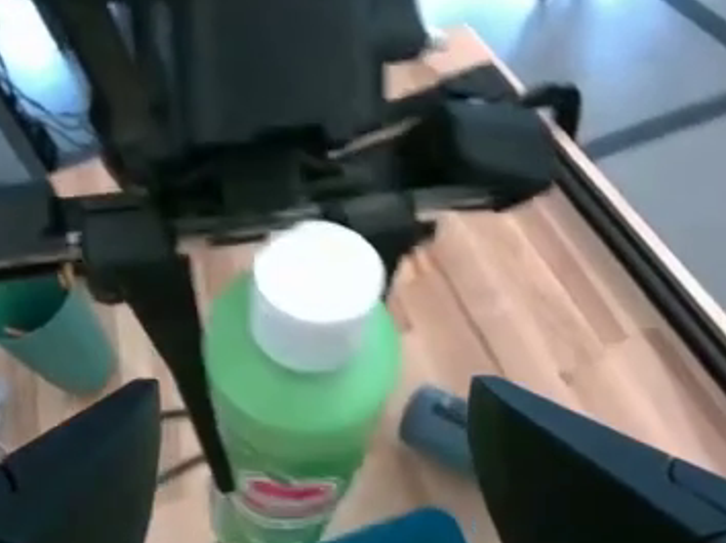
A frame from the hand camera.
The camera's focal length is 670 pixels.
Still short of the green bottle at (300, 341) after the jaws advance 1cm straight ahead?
Yes.
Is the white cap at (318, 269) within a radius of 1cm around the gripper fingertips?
No.
